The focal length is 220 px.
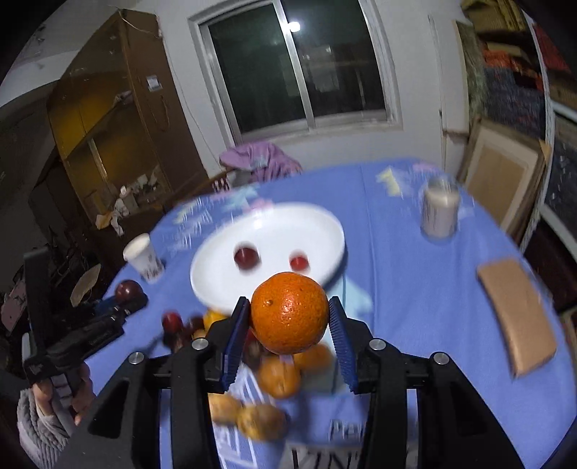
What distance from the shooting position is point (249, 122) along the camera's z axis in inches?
54.62

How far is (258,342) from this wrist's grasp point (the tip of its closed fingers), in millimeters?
133

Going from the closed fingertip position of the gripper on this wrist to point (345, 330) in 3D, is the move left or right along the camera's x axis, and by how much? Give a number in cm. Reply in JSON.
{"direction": "right", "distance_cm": 2.2}

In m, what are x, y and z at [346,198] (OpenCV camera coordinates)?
(0.124, -0.104, 0.472)

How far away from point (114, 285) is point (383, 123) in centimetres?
156.5

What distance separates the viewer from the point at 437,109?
0.960 m

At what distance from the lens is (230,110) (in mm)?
1314

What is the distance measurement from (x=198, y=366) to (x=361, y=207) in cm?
42.7

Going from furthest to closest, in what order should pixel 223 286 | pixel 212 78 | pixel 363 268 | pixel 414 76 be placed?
pixel 212 78 > pixel 414 76 > pixel 223 286 > pixel 363 268

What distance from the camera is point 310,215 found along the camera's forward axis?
40.7 cm

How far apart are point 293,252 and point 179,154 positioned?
1251 millimetres

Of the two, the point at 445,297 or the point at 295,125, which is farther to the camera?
the point at 295,125

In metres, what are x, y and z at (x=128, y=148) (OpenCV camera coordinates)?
(-1.278, -0.772, 1.285)

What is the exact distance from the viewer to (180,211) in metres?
0.663

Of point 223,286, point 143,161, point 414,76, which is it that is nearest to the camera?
point 223,286

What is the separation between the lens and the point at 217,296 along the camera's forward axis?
12.60 inches

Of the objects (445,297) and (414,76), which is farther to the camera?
(414,76)

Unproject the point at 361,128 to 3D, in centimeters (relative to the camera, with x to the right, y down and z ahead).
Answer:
(44.5, -73.3, 119.3)

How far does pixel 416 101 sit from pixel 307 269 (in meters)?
1.352

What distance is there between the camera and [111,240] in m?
1.247

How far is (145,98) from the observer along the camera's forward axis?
2.743 feet

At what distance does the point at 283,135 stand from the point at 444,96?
1125 mm

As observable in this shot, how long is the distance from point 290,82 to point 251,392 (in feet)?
5.085

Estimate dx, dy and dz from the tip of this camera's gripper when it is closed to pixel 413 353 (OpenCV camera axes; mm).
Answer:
(131, 78, 62)

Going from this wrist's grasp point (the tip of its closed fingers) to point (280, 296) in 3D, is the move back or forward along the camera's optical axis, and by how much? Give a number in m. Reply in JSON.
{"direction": "back", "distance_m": 0.020}

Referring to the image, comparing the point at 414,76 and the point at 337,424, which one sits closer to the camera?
the point at 337,424

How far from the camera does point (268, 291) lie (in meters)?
0.115
